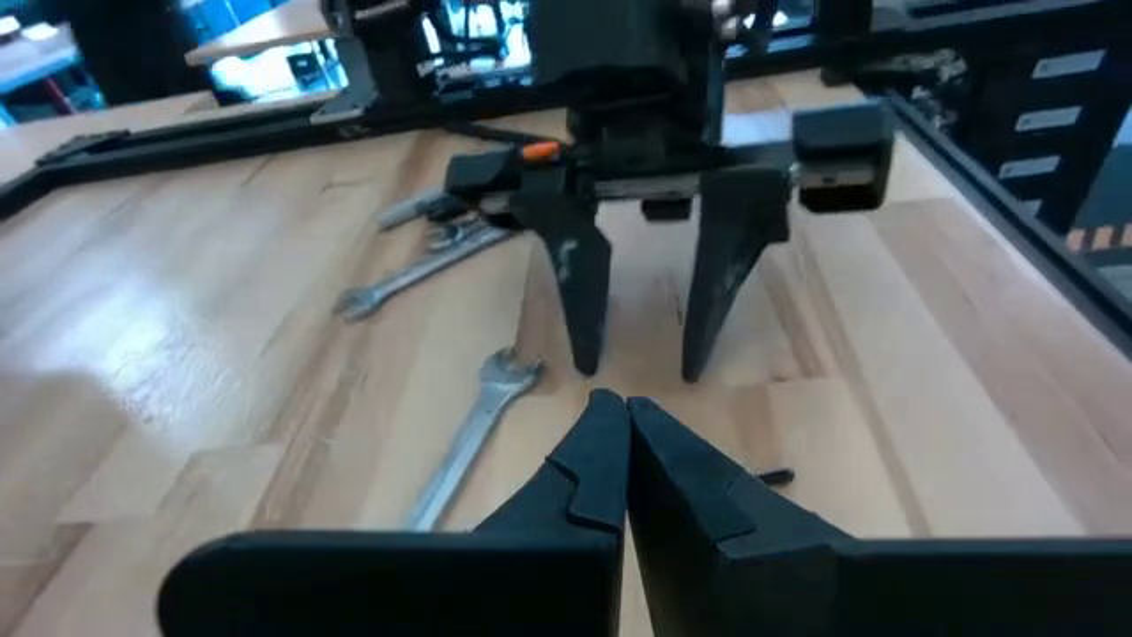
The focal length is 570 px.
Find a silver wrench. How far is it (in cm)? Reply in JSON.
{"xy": [508, 379], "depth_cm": 24.2}
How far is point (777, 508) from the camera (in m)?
0.063
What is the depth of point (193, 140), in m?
0.538
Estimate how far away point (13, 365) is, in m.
0.319
